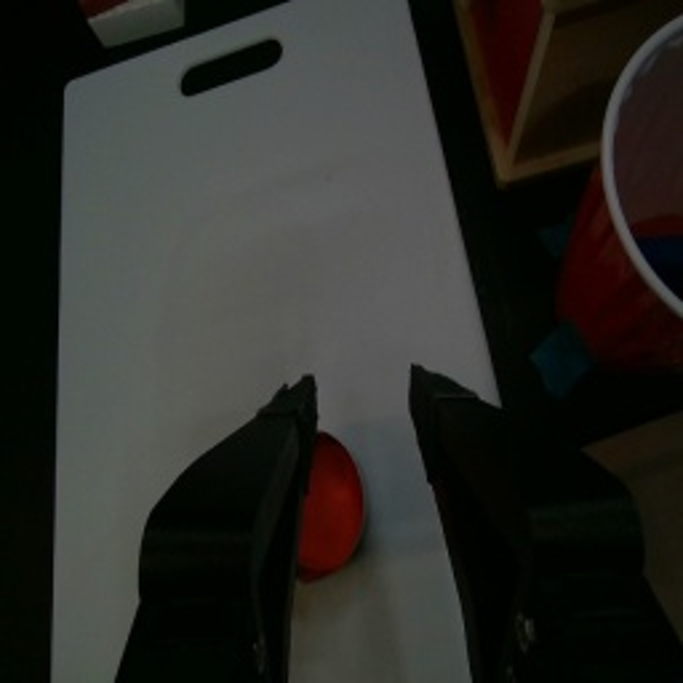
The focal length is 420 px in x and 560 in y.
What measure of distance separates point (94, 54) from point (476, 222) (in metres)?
0.305

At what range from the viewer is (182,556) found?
7.0 centimetres

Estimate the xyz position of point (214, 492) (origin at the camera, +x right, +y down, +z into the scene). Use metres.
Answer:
(-0.023, 0.021, 0.079)

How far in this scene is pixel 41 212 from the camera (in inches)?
11.62

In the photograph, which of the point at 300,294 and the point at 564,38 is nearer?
the point at 564,38

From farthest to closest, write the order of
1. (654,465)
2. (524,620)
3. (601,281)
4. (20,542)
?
(20,542)
(654,465)
(601,281)
(524,620)

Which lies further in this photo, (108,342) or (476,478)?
(108,342)

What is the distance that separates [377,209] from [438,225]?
0.037m

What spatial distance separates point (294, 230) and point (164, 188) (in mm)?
98

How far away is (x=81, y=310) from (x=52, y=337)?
0.023 meters

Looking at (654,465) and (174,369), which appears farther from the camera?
(174,369)

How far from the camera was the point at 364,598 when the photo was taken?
0.670 feet

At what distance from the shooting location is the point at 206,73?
0.296m

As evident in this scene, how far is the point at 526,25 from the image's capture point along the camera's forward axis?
0.643 ft

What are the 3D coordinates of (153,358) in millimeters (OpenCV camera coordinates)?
(-113, 8, 253)

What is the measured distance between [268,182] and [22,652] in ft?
0.800

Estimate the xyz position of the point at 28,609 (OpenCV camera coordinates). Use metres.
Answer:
(-0.174, 0.112, 0.232)

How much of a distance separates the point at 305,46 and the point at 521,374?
0.215 m

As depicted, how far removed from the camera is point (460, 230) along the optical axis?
9.39 inches

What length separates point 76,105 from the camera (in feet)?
1.023

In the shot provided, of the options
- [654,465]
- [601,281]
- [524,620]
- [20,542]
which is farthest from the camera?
[20,542]

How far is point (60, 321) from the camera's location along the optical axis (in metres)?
0.271

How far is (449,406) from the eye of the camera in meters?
0.109
